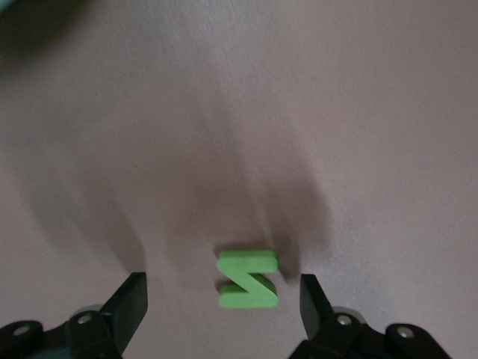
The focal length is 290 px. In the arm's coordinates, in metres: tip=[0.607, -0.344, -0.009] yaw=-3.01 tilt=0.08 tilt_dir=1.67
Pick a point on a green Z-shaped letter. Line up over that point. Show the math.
Green Z-shaped letter: at (251, 292)
Spot straight below the gripper: (223, 292)
Error right in the image ≈ 0.016 m
Error up in the image ≈ 0.005 m
Image right, in the arm's axes = (cos(yaw), sin(yaw)) = (cos(-3.01), sin(-3.01)) = (-0.991, -0.131)
Image up, in the arm's axes = (-sin(yaw), cos(yaw)) = (0.131, -0.991)
Move = error right · image right + error up · image up = 0.016 · (-0.991, -0.131) + 0.005 · (0.131, -0.991) = (-0.015, -0.007) m
Target = tip + move = (0.607, -0.344) + (-0.015, -0.007) = (0.592, -0.351) m
Length of the move = √((-0.015)² + (-0.007)²) = 0.017 m
Lined up already (within 0.02 m)? 0.017 < 0.02, so yes
